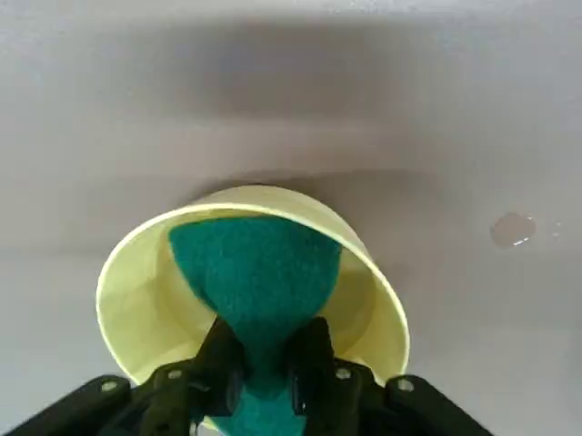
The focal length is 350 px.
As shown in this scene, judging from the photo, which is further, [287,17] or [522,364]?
[522,364]

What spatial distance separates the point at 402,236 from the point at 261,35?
0.327 ft

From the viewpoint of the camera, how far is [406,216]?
0.152m

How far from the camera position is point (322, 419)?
0.081 meters

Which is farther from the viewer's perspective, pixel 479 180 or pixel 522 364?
pixel 522 364

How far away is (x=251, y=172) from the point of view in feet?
0.492

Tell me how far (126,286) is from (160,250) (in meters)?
0.019

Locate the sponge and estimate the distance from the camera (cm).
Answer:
(255, 273), 12.2 cm

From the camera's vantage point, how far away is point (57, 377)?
0.753 feet

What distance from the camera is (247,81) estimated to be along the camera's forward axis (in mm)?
133

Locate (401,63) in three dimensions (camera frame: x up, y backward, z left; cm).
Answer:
(5.7, -12.5, -3.8)

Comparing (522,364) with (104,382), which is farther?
(522,364)

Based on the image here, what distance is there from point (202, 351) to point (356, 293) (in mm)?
74

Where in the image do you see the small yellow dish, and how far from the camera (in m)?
(155, 291), 0.156 m

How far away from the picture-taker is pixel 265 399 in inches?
4.94

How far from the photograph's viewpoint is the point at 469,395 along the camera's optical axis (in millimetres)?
196

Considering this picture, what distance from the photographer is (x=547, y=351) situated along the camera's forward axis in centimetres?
17.6

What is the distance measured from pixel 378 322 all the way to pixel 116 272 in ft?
0.348

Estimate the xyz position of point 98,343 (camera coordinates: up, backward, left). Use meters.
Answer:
(-0.074, -0.210, 0.118)
